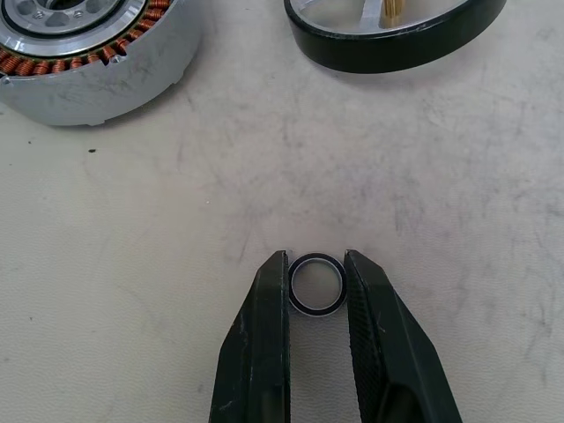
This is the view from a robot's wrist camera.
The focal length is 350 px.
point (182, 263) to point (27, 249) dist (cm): 5.4
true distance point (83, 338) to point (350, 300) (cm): 8.0
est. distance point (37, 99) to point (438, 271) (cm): 14.4
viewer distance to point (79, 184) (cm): 12.5
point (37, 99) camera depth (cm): 11.8
